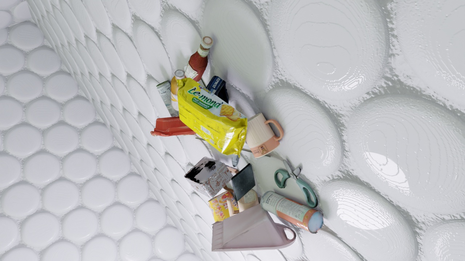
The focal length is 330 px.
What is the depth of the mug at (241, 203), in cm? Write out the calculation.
Opposite edges: (227, 208), (258, 197)
Real size ≈ 12.5 cm
Size in pixels = sqrt((258 - 227)^2 + (208 - 197)^2) = 33 px
Distance from the camera = focal length * real size / size in pixels = 330 * 12.5 / 33 = 125.0 cm
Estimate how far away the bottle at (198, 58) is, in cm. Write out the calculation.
Opposite edges: (209, 36), (190, 78)
Real size ≈ 14.0 cm
Size in pixels = sqrt((209 - 190)^2 + (78 - 36)^2) = 46 px
Distance from the camera = focal length * real size / size in pixels = 330 * 14.0 / 46 = 100.4 cm
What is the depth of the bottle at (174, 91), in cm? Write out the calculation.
Opposite edges: (181, 69), (173, 108)
Real size ≈ 15.0 cm
Size in pixels = sqrt((181 - 173)^2 + (108 - 69)^2) = 40 px
Distance from the camera = focal length * real size / size in pixels = 330 * 15.0 / 40 = 123.8 cm
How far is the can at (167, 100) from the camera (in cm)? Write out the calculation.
Opposite edges: (163, 81), (173, 117)
Real size ≈ 15.3 cm
Size in pixels = sqrt((173 - 163)^2 + (117 - 81)^2) = 37 px
Distance from the camera = focal length * real size / size in pixels = 330 * 15.3 / 37 = 136.5 cm
